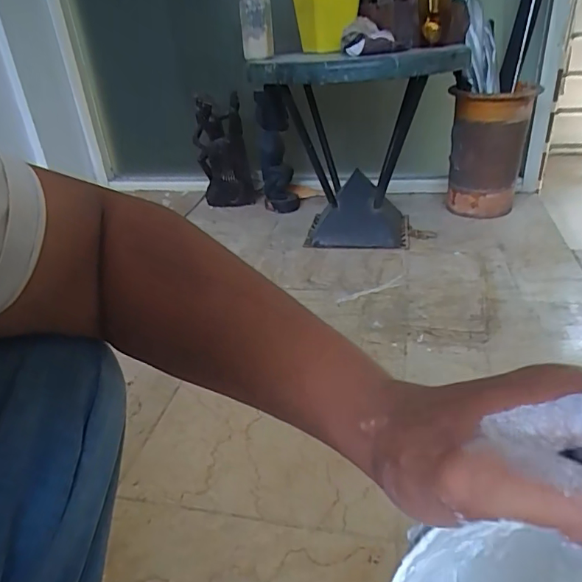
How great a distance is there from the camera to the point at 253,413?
81.8 centimetres

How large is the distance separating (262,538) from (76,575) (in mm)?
321

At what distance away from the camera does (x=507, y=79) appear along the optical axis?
1359 millimetres

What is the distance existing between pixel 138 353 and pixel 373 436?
18.4cm

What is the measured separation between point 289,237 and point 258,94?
38.7 cm

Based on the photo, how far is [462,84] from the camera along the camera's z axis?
4.079ft

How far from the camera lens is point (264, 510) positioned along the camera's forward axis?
67.0cm

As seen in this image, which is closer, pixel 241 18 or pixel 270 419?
pixel 270 419

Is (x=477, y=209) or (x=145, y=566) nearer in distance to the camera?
(x=145, y=566)

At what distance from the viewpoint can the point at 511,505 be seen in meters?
0.15

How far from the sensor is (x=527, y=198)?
58.16 inches

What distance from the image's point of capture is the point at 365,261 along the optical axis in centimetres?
128.2

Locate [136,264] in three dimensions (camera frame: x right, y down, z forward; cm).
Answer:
(-9.2, -1.6, 29.4)

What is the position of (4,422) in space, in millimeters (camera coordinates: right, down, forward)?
(-165, 76, 284)

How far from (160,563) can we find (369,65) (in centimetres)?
90.1

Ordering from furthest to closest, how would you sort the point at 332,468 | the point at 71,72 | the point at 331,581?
the point at 71,72
the point at 332,468
the point at 331,581

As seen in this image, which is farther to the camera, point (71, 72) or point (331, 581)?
point (71, 72)

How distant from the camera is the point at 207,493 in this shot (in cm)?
70.0

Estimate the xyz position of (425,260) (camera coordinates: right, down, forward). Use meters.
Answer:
(0.347, -0.079, 1.272)

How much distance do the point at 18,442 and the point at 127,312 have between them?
96 mm

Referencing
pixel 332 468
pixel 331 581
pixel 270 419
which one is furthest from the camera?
pixel 270 419

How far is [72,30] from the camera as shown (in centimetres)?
151.9
